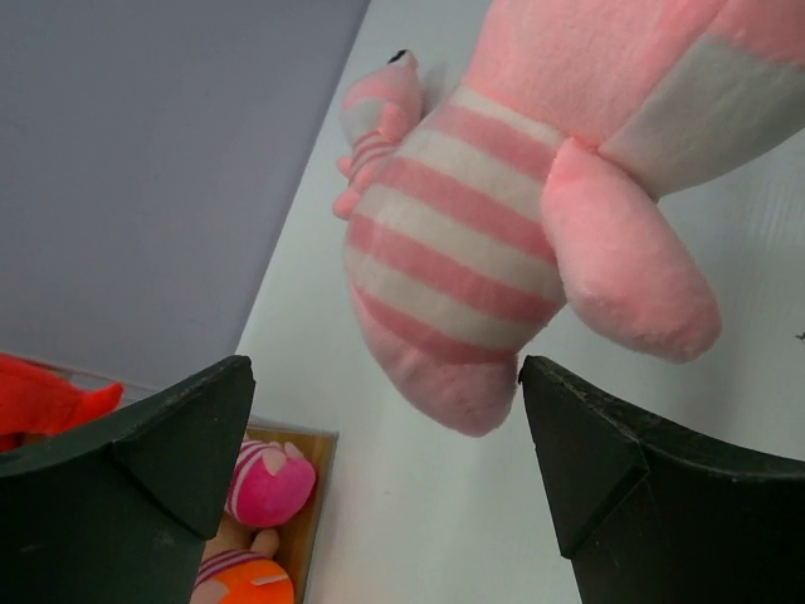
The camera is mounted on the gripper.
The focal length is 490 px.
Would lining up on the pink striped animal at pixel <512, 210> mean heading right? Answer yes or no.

yes

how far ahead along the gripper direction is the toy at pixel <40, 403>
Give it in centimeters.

about 5.9 centimeters

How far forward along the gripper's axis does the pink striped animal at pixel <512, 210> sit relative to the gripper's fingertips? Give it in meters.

about 0.012 meters

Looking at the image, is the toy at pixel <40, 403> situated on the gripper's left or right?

left

